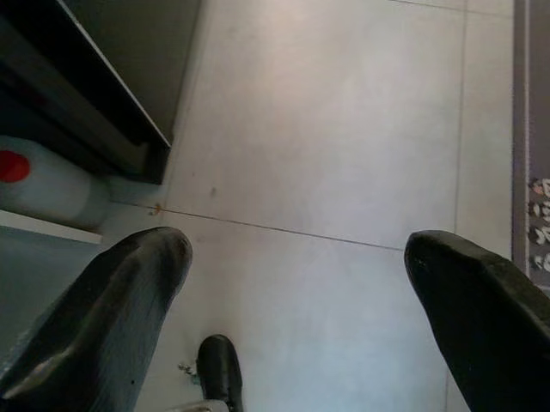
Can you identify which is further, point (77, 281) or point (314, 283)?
point (314, 283)

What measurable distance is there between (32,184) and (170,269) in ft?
1.622

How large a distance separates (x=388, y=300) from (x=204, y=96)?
21.79 inches

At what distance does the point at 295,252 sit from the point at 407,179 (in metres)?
0.272

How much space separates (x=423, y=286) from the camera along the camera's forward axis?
0.094 meters

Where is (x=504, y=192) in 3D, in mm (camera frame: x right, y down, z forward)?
(468, -22, 704)

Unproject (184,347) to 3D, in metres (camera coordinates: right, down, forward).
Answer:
(-0.169, 0.268, 0.642)

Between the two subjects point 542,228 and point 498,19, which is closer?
point 542,228

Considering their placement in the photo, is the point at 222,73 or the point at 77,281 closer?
the point at 77,281

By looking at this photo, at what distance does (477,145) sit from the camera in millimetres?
726

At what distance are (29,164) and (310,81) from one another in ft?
1.764

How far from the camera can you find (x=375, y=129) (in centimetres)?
72.1

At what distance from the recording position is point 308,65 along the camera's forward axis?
0.755 metres

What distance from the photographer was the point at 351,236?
2.225 feet

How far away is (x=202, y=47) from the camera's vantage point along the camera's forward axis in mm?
752

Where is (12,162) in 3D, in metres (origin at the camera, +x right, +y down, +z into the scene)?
(-0.348, -0.054, 0.455)

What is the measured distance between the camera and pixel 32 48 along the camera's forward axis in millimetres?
321

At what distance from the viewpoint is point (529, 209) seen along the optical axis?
691mm

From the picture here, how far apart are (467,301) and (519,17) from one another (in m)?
1.006

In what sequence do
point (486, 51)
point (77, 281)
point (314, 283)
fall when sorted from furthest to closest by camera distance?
point (486, 51)
point (314, 283)
point (77, 281)

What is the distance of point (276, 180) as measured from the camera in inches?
27.31

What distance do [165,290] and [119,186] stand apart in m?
0.662

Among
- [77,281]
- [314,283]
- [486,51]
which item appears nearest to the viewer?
[77,281]
